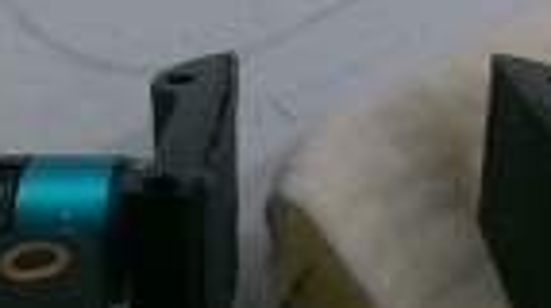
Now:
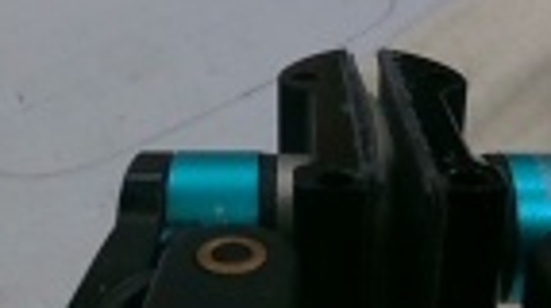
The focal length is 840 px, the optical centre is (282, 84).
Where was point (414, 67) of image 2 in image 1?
on the gripper
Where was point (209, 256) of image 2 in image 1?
on the gripper
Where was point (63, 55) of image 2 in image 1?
out of view
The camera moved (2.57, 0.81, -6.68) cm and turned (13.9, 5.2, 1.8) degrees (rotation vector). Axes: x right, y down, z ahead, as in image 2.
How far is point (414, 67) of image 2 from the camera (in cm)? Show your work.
Match in image 1: it moves with the camera, so can't triangulate
Estimated depth: about 10.0 cm
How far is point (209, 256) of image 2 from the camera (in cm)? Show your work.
Match in image 1: it moves with the camera, so can't triangulate
Estimated depth: about 7.1 cm
